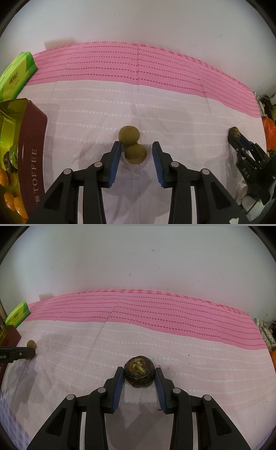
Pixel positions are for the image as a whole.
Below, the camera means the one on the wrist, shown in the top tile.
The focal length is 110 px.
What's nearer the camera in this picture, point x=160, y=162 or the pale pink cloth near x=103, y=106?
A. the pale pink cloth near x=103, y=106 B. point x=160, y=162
B. point x=160, y=162
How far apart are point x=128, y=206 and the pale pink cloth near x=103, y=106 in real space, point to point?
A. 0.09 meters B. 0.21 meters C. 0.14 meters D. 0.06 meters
C. 0.14 meters
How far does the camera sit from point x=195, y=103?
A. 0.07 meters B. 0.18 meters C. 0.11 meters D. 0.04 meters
B. 0.18 meters
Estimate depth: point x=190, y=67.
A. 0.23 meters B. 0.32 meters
A. 0.23 meters
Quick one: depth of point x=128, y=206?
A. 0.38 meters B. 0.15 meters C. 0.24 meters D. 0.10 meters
D. 0.10 meters
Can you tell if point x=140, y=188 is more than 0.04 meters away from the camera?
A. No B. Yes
B. Yes
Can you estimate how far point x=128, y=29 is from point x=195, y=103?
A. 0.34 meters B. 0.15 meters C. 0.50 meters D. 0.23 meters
D. 0.23 meters
